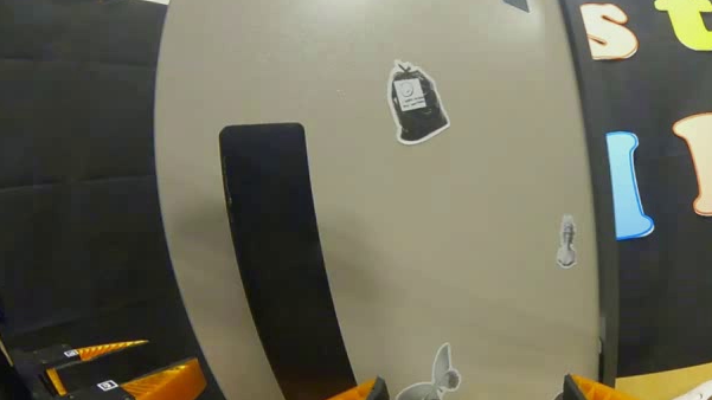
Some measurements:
The camera is separated from the spot at pixel (305,59) by 15.6cm.
As far as I can tell, the spot at pixel (584,318) is 30.1cm from the camera.
Looking through the camera, the spot at pixel (192,91) is about 12.9cm away.
Between the spot at pixel (584,318) and the spot at pixel (192,91), the distance is 37.5cm.
The spot at pixel (693,65) lies at roughly 63.2cm from the camera.
The camera sees the spot at pixel (385,244) at a depth of 18.1cm.
In the depth comparison of the spot at pixel (248,49) and the spot at pixel (678,28), the closer one is the spot at pixel (248,49).
